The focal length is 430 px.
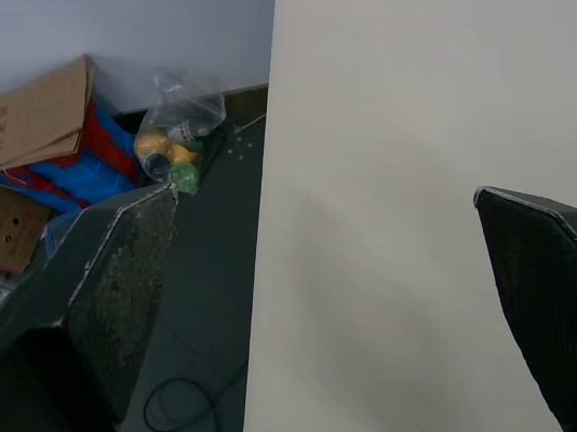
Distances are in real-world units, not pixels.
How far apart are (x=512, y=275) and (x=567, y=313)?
0.017 meters

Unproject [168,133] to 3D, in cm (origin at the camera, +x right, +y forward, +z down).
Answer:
(-26.6, 94.1, -18.3)

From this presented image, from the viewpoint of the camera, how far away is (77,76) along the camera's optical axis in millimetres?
893

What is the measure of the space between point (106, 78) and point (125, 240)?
3.087ft

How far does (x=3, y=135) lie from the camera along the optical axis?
0.909m

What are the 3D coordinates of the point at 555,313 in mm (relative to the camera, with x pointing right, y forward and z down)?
(45, 68, 16)

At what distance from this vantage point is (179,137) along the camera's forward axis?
945 millimetres

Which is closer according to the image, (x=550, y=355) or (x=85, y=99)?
(x=550, y=355)

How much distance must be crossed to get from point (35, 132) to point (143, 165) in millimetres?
219

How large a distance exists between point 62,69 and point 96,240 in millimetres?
972

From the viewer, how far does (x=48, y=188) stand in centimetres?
95.3

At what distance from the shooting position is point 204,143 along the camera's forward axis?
1.023m

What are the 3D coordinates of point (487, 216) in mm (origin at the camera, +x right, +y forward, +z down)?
(46, 94, 0)

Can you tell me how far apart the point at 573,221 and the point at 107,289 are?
0.077 m

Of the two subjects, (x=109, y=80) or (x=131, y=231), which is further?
(x=109, y=80)

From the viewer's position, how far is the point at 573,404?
0.063 meters

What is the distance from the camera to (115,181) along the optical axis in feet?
3.159

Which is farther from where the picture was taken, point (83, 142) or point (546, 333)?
point (83, 142)

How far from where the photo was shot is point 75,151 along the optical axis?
0.852 metres

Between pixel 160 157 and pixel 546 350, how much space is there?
3.127ft

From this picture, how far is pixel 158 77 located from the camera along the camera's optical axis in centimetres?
88.8
